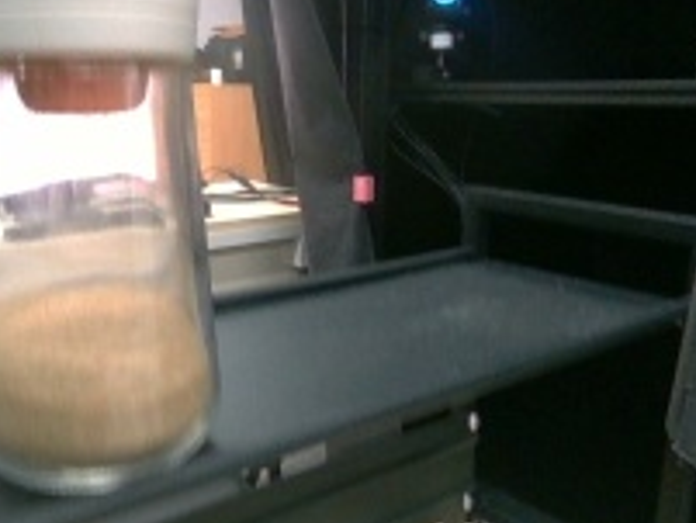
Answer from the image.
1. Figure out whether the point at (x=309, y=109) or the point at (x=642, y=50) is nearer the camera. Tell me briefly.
Going with the point at (x=642, y=50).
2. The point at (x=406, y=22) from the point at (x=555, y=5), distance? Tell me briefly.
Best guess: 0.3 m.
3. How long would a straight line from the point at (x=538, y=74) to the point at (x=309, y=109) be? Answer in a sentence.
My estimate is 0.4 m.
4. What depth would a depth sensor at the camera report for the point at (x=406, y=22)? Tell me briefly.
Roughly 1.6 m.
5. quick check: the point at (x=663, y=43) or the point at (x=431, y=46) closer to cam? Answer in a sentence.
The point at (x=663, y=43) is closer to the camera.
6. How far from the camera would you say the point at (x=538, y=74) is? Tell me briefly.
Roughly 1.4 m from the viewpoint.
